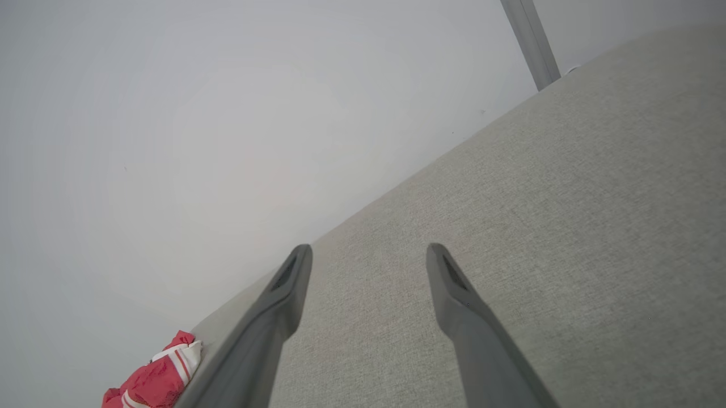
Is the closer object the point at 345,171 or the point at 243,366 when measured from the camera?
the point at 243,366

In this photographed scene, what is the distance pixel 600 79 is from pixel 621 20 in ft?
1.198

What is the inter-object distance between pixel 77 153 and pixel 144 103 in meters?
0.211

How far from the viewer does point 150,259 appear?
2.356ft

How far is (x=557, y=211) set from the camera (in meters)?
0.218

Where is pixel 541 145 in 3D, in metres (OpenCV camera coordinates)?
(0.185, -0.059, 0.284)

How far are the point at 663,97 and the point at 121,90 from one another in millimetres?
793

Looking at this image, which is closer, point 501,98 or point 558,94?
point 558,94

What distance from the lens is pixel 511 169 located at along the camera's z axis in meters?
0.286

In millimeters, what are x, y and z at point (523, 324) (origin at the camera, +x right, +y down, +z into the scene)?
(105, 80, 179)

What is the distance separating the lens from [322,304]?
1.097 ft

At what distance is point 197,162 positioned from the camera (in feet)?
1.942

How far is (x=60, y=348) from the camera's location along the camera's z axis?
0.872m

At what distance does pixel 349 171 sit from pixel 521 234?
42.3 centimetres

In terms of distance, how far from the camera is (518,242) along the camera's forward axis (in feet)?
0.722

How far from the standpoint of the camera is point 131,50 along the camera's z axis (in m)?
0.490
